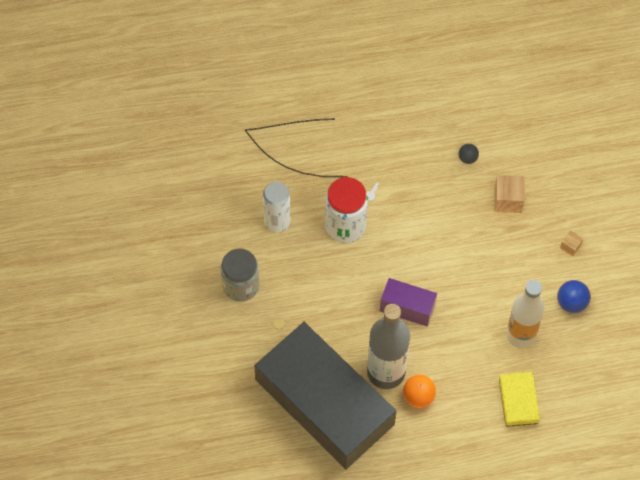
Q: From where this photo was taken, how far away is the jar near 346,210 (feet)? Roughly is fine. Digits only.
A: 12
Q: Distance of the surface at 431,305 from the lens (feet)? Roughly is fine. Digits only.
A: 12
Q: What is the distance between the camera and the ball near 468,153 (feet)? Roughly is fine. Digits only.
A: 12
Q: Using depth, how far is the jar near 346,210 from the ball near 468,153 (feet)? Roughly is fine. Digits only.
A: 1
Q: I'd like the distance from the camera to the cube near 571,243. Report lengths in feet. Roughly is fine. Digits only.
A: 12
